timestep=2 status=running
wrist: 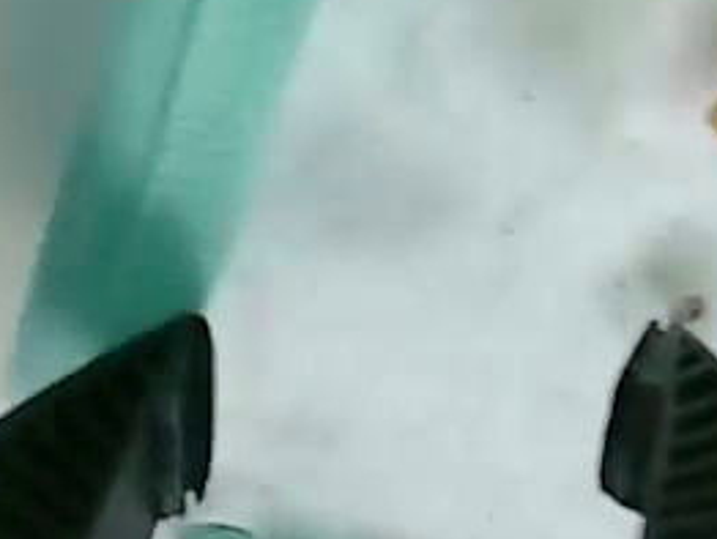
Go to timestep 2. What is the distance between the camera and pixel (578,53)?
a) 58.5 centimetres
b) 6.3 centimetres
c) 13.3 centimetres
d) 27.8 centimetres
c) 13.3 centimetres
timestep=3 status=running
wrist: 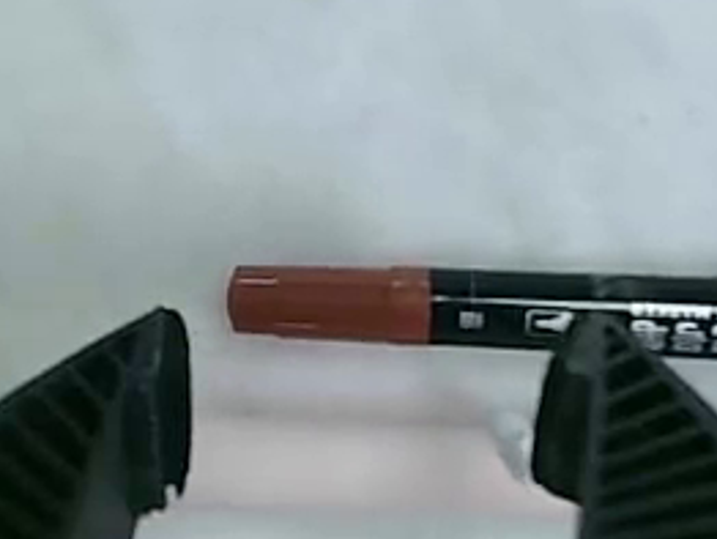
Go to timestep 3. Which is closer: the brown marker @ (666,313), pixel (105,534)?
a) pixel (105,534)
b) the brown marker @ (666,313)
a) pixel (105,534)
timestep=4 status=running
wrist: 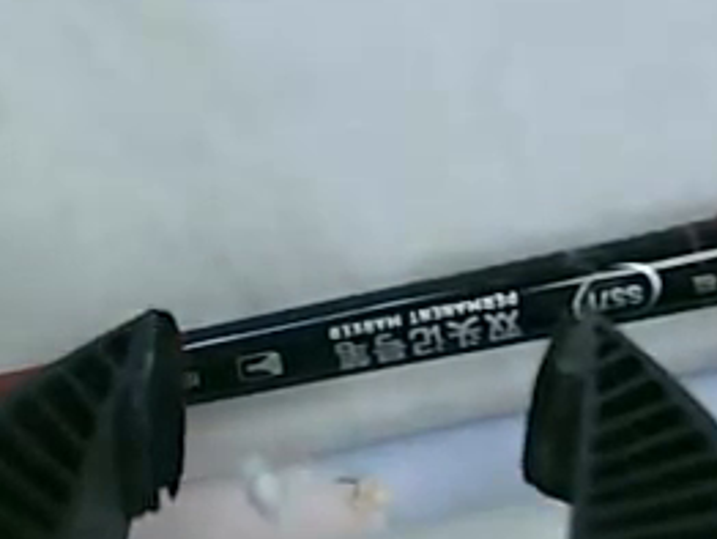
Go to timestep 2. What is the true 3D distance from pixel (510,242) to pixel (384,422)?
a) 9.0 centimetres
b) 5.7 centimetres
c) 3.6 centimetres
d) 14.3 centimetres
c) 3.6 centimetres
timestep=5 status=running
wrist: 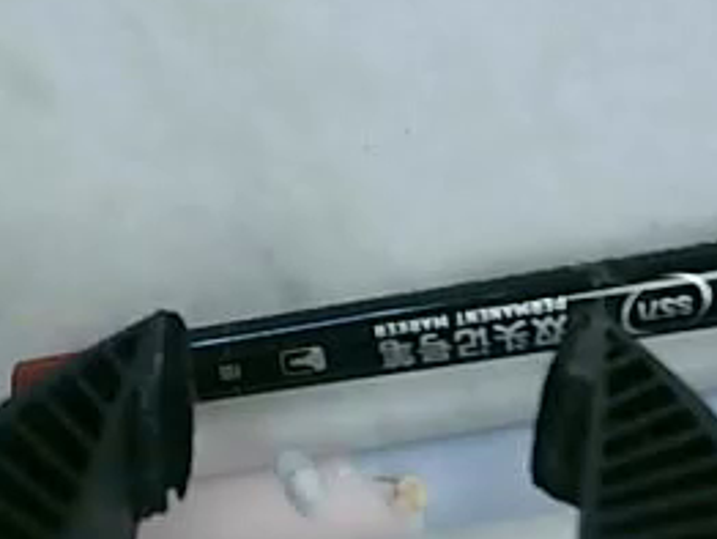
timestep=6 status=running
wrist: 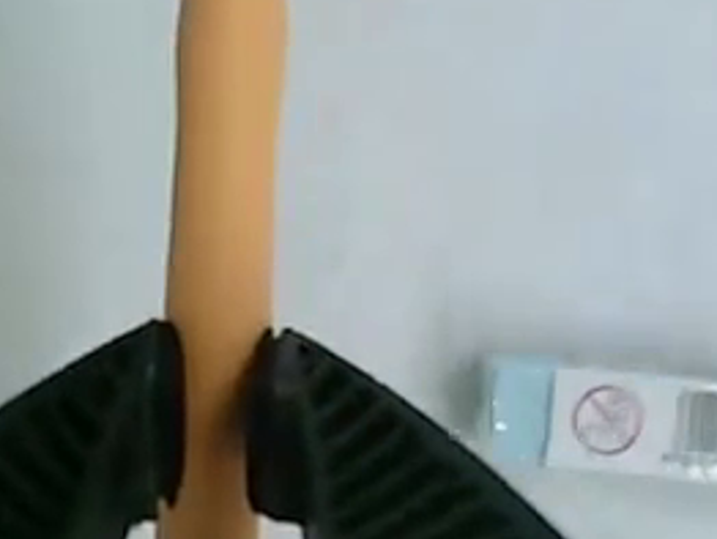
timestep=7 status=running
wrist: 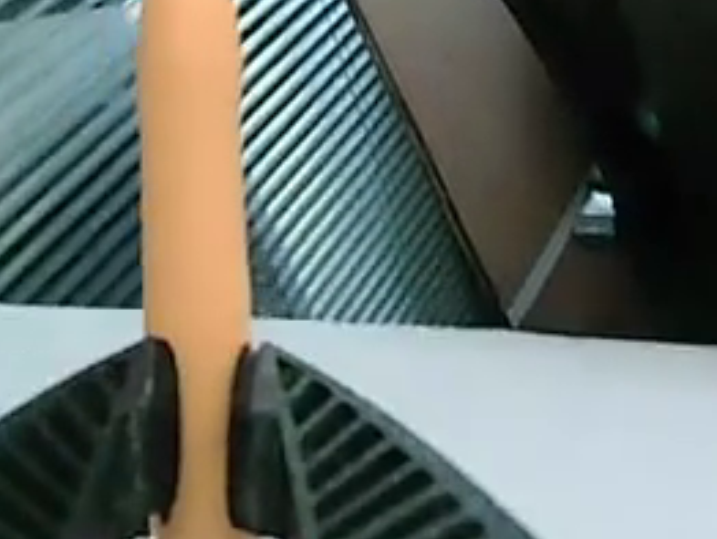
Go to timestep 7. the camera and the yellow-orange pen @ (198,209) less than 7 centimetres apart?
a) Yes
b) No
b) No
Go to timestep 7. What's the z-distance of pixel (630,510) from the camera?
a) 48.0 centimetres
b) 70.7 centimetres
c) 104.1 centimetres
a) 48.0 centimetres
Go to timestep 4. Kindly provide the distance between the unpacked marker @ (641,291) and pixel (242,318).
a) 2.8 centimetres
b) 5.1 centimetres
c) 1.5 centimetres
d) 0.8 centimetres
b) 5.1 centimetres
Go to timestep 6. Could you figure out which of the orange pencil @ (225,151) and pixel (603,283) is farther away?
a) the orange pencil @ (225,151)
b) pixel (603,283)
b) pixel (603,283)
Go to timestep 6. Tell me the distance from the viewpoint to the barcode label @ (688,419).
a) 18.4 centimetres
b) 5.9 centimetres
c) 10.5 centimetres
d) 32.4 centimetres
a) 18.4 centimetres
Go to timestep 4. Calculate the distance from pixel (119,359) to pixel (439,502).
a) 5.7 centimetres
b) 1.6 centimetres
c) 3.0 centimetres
a) 5.7 centimetres
